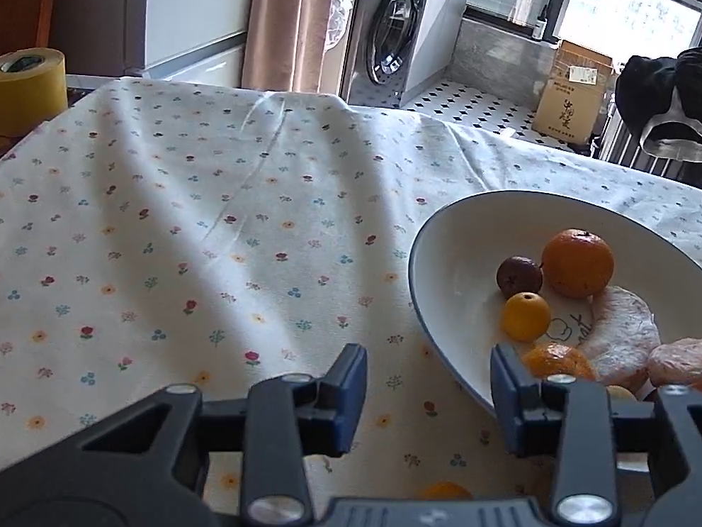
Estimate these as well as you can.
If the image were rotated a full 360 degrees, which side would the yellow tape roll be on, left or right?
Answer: left
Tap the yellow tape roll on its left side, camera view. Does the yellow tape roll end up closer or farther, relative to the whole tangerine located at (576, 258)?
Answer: closer
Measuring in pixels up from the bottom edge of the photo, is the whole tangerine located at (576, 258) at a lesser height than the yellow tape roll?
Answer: yes
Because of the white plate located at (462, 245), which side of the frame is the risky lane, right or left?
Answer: right
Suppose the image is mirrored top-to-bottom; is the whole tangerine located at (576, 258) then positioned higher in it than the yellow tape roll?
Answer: yes
